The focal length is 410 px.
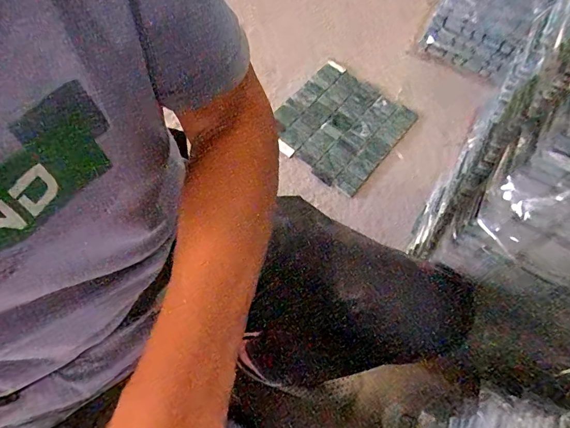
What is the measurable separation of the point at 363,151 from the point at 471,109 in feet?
1.072

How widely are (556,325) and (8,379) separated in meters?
0.464

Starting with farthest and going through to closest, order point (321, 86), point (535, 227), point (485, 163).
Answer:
point (321, 86), point (485, 163), point (535, 227)

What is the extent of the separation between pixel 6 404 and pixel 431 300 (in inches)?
16.84

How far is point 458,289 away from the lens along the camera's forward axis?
432 millimetres

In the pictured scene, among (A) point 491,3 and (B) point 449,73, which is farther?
(B) point 449,73

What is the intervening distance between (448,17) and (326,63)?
343 mm

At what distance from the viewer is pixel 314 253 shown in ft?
1.801

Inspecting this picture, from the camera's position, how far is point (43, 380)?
353 mm

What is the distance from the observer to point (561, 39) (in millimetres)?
348

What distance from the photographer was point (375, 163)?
100.4cm

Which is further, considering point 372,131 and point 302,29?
point 302,29

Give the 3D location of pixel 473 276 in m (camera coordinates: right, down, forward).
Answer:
(0.189, 0.062, 0.408)

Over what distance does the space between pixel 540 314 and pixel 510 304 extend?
26 millimetres

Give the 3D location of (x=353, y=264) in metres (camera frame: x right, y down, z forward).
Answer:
(0.087, 0.064, 0.518)

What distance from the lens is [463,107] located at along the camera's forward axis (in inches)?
44.07

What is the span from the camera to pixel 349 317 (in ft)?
1.768

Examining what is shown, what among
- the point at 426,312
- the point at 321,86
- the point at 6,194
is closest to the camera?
the point at 6,194

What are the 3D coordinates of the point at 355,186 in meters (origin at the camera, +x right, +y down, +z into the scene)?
(0.170, -0.067, 0.980)

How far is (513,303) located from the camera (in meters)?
0.393

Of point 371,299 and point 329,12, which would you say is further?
point 329,12

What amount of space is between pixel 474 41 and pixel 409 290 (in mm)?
847

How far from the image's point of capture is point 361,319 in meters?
0.530
